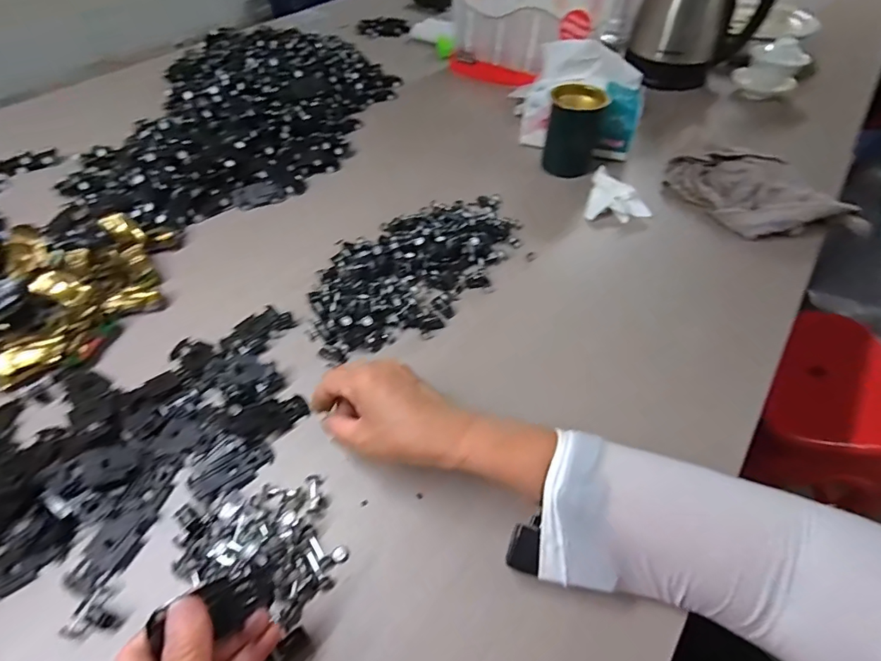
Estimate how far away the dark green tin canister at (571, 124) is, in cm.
64.2
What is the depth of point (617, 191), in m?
0.582
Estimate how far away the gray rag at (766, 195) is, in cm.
58.0
